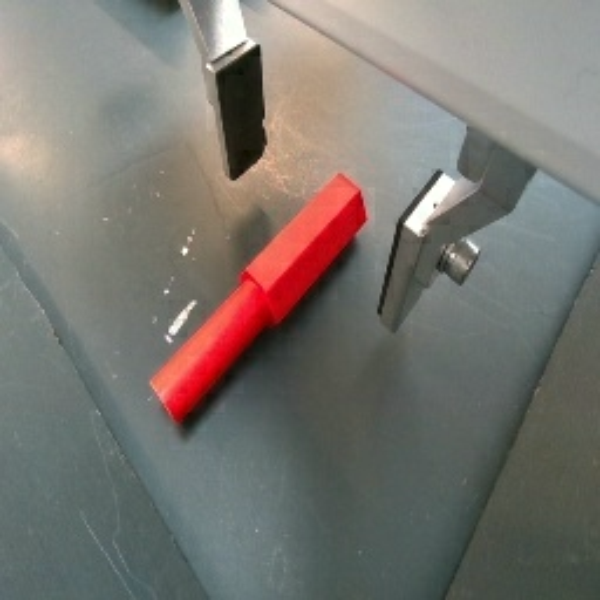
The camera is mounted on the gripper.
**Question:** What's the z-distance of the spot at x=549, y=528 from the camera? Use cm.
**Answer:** Roughly 10.0 cm from the viewpoint.

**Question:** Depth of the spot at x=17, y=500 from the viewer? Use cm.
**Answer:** I'd estimate 9.5 cm.

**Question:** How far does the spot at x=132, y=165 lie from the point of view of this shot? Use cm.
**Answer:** Around 19.1 cm.

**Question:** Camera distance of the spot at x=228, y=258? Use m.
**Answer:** Maybe 0.164 m.

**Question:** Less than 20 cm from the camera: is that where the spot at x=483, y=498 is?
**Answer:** yes

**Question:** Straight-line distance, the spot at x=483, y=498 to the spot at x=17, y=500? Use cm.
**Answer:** The distance is about 13.9 cm.

